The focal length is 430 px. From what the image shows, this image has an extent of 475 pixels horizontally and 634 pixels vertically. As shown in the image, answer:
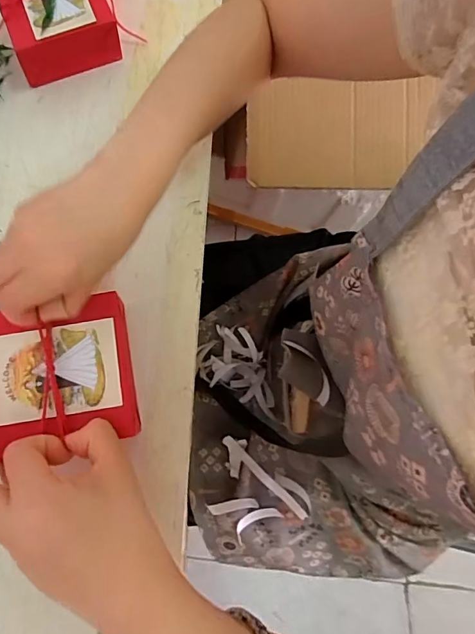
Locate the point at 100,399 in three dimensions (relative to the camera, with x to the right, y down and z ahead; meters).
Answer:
(-0.095, 0.052, 0.293)

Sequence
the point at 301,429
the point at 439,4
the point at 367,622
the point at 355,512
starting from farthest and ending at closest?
1. the point at 367,622
2. the point at 355,512
3. the point at 301,429
4. the point at 439,4

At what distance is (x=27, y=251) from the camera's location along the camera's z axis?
0.234 meters

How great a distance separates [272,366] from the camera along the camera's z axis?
56.6 centimetres

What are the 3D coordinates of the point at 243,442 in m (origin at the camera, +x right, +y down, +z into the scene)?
(-0.001, 0.135, 0.539)

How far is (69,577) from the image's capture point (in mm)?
239

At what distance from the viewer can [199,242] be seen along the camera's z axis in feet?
1.239

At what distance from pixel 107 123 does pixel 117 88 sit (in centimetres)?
4.3

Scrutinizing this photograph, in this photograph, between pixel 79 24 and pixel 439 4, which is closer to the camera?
pixel 439 4

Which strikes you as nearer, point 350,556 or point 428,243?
point 428,243

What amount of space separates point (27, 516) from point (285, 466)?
35.4 cm

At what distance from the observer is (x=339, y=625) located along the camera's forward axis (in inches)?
42.01

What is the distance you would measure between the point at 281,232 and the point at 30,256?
92.1 centimetres

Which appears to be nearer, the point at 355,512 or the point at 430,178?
the point at 430,178

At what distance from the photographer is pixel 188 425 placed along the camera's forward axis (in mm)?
347

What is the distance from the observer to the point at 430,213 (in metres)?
0.266

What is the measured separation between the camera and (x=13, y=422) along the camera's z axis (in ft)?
0.927

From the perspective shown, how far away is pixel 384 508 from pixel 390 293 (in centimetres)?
29.9

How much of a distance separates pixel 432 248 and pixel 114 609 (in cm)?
26.0

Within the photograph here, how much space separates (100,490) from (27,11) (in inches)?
16.33

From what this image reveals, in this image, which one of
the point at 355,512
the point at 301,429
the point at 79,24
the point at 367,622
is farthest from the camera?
the point at 367,622

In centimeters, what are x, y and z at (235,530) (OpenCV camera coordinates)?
(-1.1, 22.5, 53.0)

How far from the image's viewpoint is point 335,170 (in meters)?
0.552
